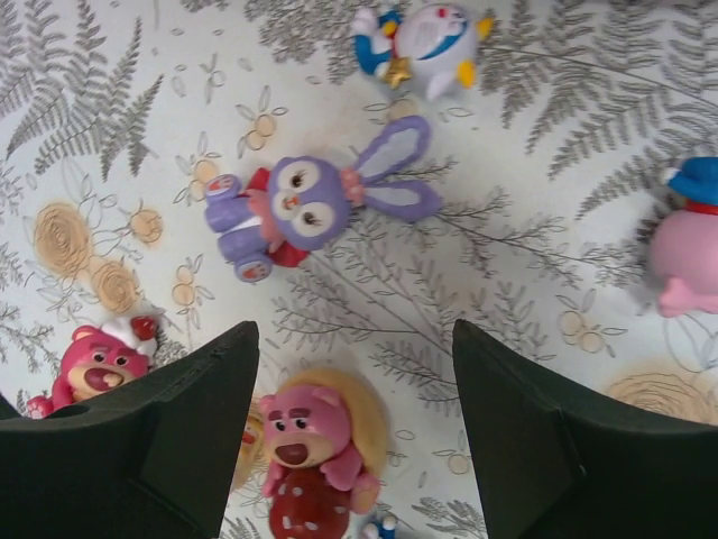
which is closer to the gripper's fingertips, the purple bunny toy seen at 295,208 or the blue-and-white toy seen at 427,47? give the object's name.
Answer:
purple bunny toy
From the camera's view, does the glossy pink plastic bear figurine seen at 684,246 sit left or right of the gripper?
Answer:
right
Looking from the glossy pink plastic bear figurine in the image, is the blue-and-white toy seen at 427,47 up or down?
Answer:
up
